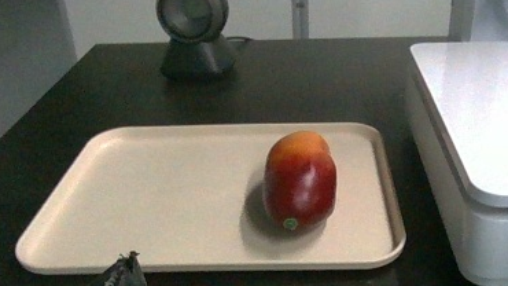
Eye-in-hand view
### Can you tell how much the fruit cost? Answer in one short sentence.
No, I can't tell its price from the photo.

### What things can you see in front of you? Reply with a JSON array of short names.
["red and orange fruit", "cream tray", "black round device on a stand", "white box-like object", "dark tabletop"]

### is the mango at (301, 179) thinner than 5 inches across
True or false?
true

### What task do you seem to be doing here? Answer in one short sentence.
I seem to be either picking up the reddish fruit from the tray or having just placed it there.

